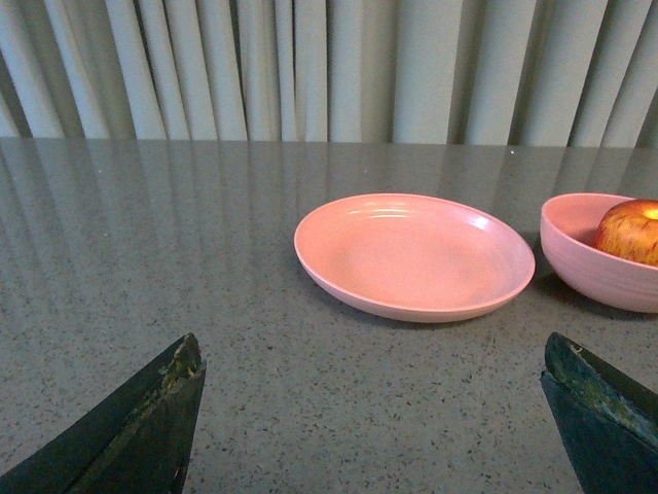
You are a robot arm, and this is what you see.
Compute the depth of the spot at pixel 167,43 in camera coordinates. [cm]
Its depth is about 62.9 centimeters.
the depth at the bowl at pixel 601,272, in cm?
I'd estimate 26.5 centimeters.
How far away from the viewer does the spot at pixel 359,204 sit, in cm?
The depth is 40.6 centimeters.
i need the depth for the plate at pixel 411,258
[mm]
353 millimeters from the camera.
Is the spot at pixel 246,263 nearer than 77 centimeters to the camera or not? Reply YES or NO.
YES
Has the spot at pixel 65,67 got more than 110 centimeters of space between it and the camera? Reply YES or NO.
NO
